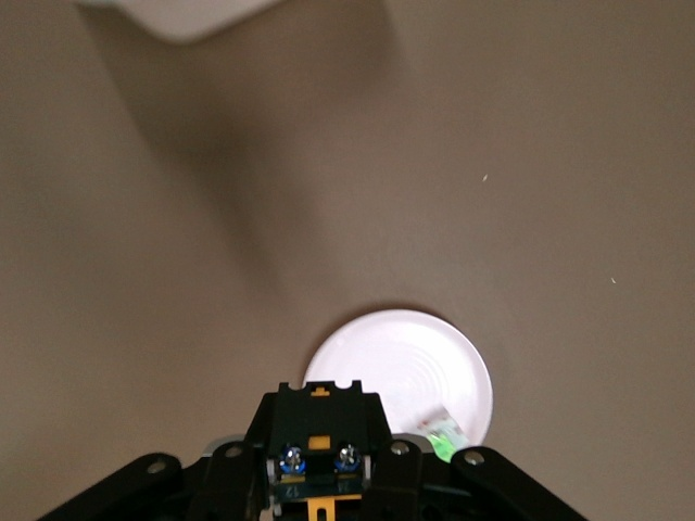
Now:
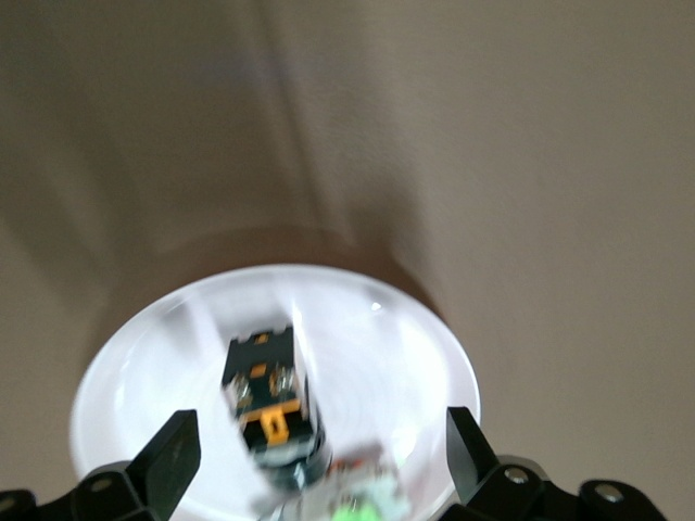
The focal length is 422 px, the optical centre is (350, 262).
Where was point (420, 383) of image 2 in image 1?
[458, 368]
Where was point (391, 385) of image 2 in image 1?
[444, 370]
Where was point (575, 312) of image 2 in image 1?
[528, 322]
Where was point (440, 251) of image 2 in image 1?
[452, 301]
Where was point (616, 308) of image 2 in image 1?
[550, 317]
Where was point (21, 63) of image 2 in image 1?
[289, 258]
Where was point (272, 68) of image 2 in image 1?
[371, 243]
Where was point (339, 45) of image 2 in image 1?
[394, 230]
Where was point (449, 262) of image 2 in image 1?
[457, 305]
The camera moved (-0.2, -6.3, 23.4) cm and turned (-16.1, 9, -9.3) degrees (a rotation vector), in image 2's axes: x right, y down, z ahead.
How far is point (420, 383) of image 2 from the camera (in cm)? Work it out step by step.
Same point in image 1: (458, 368)
Lens distortion: small
Without the rotation = (458, 368) rotated by (16.1, -9, 9.3) degrees = (379, 256)
Parallax in y = 256 - 383 = -127 px
Pixels from centre = 256 - 262 = -6 px
Depth = (focal length * move down - pixels from centre * move ahead) / parallax = (422 * (-6.3) - (-6) * 23.4) / (-127) = (-2658.6 - (-140.4)) / (-127) = -2518.2 / (-127) = 19.8 cm
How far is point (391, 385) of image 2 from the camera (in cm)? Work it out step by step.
Same point in image 1: (444, 370)
Lens distortion: small
Without the rotation = (444, 370) rotated by (16.1, -9, 9.3) degrees = (366, 256)
Parallax in y = 256 - 385 = -129 px
Pixels from centre = 256 - 262 = -6 px
Depth = (focal length * move down - pixels from centre * move ahead) / parallax = (422 * (-6.3) - (-6) * 23.4) / (-129) = (-2658.6 - (-140.4)) / (-129) = -2518.2 / (-129) = 19.5 cm
